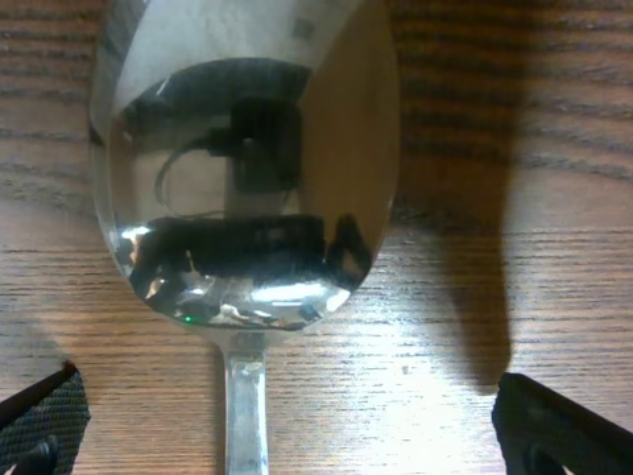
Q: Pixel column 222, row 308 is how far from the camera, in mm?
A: 69 mm.
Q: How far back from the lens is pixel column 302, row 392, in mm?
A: 99 mm.
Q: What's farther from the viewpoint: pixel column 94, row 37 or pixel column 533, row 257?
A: Pixel column 533, row 257.
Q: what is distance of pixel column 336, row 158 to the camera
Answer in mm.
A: 65 mm.
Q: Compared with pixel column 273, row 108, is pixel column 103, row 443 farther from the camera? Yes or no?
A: Yes.
